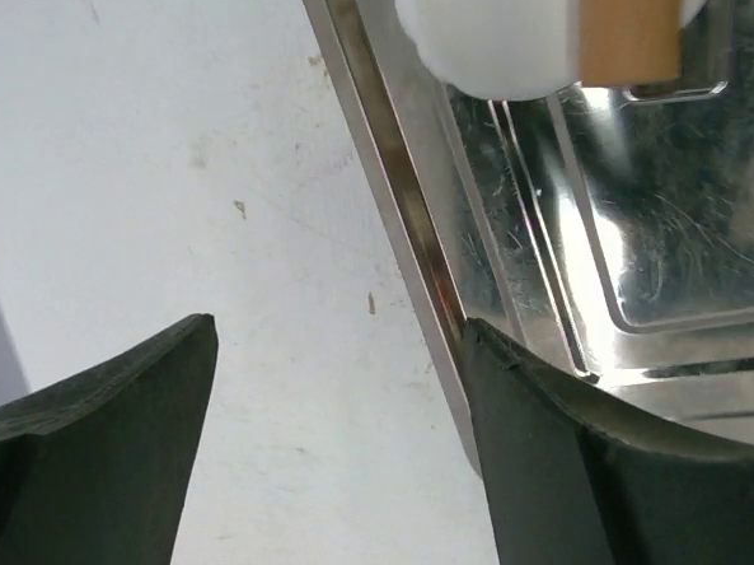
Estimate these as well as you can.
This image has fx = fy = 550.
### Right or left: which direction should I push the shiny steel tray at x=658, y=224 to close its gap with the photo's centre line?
left

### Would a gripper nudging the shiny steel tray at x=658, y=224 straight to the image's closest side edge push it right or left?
right

